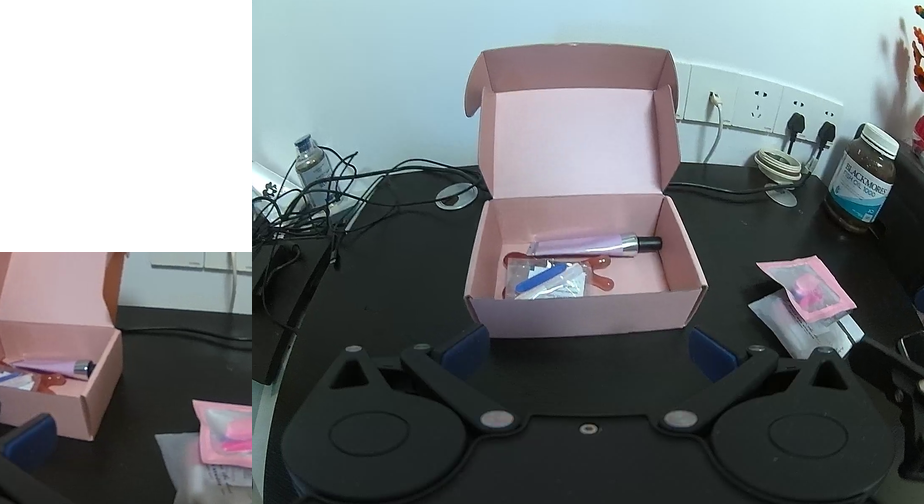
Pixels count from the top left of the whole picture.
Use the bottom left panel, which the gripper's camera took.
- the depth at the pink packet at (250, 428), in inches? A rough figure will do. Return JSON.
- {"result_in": 11}
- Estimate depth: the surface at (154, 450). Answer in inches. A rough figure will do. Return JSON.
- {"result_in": 12}
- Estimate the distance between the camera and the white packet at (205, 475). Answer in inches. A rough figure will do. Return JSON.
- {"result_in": 10}
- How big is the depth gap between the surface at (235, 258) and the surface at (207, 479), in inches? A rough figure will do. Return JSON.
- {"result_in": 7}
